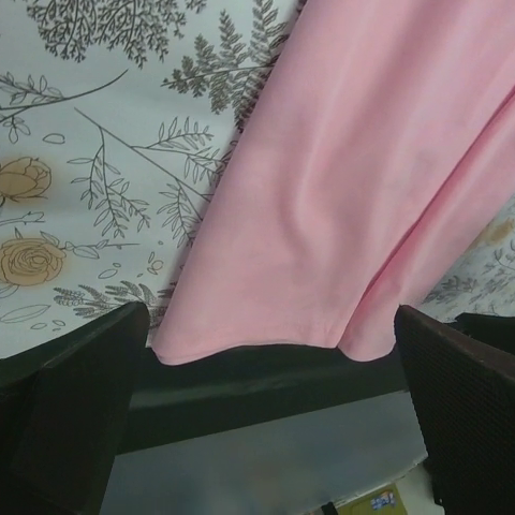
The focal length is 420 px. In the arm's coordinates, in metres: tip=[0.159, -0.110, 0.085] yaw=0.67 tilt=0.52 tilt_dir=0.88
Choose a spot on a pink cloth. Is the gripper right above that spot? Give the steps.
Pink cloth: at (405, 115)
Going straight down, the gripper lands at: (193, 203)
Offset right in the image ≈ 0.119 m
Offset up in the image ≈ 0.018 m
Image right, in the arm's axes = (cos(yaw), sin(yaw)) = (cos(0.67), sin(0.67)) = (0.784, 0.621)
Image up, in the arm's axes = (-sin(yaw), cos(yaw)) = (-0.621, 0.784)
Move = offset right × image right + offset up × image up = 0.119 × (0.784, 0.621) + 0.018 × (-0.621, 0.784) = (0.082, 0.088) m
New position = tip + move = (0.159, -0.110) + (0.082, 0.088) = (0.241, -0.022) m
Distance to move = √(0.082² + 0.088²) = 0.120 m
Lined up (within 0.02 m)? 0.120 ≥ 0.02, so no
